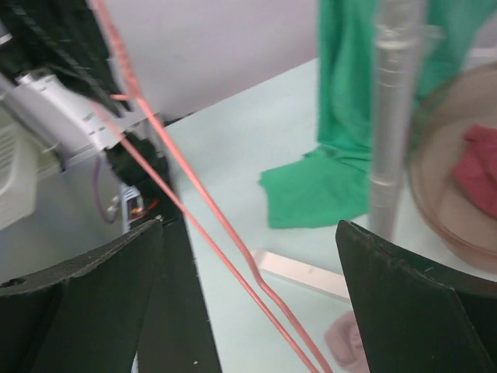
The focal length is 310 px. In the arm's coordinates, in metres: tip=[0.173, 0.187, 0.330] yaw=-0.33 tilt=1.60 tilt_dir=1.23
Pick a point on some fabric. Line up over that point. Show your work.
Fabric: pixel (342, 338)
Where the gripper would land: (317, 361)
Offset right in the image ≈ 0.037 m
Offset up in the image ≈ 0.020 m
Image right, in the arm's axes = (cos(yaw), sin(yaw)) = (cos(-0.33), sin(-0.33)) = (0.946, -0.324)
Image up, in the arm's axes = (-sin(yaw), cos(yaw)) = (0.324, 0.946)
Move = offset right × image right + offset up × image up = 0.037 × (0.946, -0.324) + 0.020 × (0.324, 0.946) = (0.041, 0.007) m
Target = tip + move = (0.173, 0.187) + (0.041, 0.007) = (0.214, 0.194) m
Distance to move = √(0.041² + 0.007²) = 0.042 m
Lined up already (within 0.02 m)? 0.042 ≥ 0.02, so no
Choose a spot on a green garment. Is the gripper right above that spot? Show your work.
Green garment: pixel (318, 190)
Where the gripper would land: (317, 361)
Offset right in the image ≈ 0.041 m
Offset up in the image ≈ 0.244 m
Image right, in the arm's axes = (cos(yaw), sin(yaw)) = (cos(-0.33), sin(-0.33)) = (0.946, -0.324)
Image up, in the arm's axes = (-sin(yaw), cos(yaw)) = (0.324, 0.946)
Move = offset right × image right + offset up × image up = 0.041 × (0.946, -0.324) + 0.244 × (0.324, 0.946) = (0.118, 0.218) m
Target = tip + move = (0.173, 0.187) + (0.118, 0.218) = (0.291, 0.405) m
Distance to move = √(0.118² + 0.218²) = 0.248 m
Lined up (within 0.02 m)? 0.248 ≥ 0.02, so no
